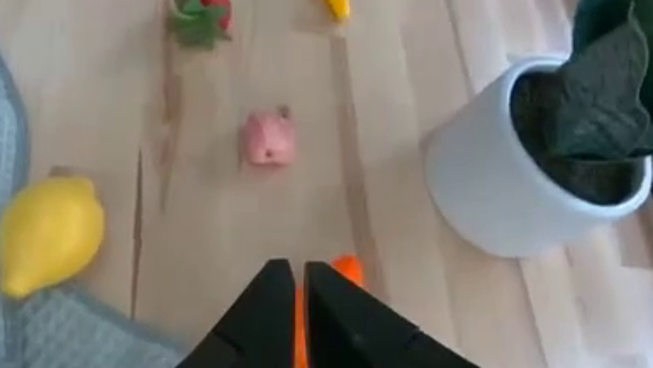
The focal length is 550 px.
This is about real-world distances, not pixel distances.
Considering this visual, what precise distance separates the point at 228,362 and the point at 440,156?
29.6 centimetres

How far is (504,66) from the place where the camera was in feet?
1.389

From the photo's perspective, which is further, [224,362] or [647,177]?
[647,177]

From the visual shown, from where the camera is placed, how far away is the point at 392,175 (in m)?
0.343

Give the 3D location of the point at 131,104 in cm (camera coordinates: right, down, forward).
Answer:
(-10.8, -4.4, 29.6)

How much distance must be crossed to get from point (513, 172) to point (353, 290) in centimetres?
22.5

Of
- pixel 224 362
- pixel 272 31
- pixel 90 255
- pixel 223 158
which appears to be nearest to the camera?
pixel 224 362

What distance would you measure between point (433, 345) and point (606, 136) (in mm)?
222

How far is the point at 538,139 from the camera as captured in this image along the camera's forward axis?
0.307 meters

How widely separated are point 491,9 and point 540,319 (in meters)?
0.240

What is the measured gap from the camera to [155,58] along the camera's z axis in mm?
314

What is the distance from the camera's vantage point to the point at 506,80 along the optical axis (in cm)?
30.6

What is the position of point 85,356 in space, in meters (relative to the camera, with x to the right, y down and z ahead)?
(-0.104, 0.075, 0.229)

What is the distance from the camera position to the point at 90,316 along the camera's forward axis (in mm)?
238

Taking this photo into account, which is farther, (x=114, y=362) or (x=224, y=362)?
(x=114, y=362)

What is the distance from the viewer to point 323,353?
88 mm

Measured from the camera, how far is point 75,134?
0.906 feet

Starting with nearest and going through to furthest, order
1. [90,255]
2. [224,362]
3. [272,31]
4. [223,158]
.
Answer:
[224,362] < [90,255] < [223,158] < [272,31]

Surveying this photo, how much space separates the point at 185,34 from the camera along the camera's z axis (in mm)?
325

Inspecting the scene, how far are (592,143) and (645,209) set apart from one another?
6.86 inches

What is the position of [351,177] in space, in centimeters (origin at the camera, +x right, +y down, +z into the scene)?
(1.4, -0.4, 33.1)

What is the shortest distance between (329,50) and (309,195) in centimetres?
10.9

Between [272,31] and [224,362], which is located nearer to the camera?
[224,362]
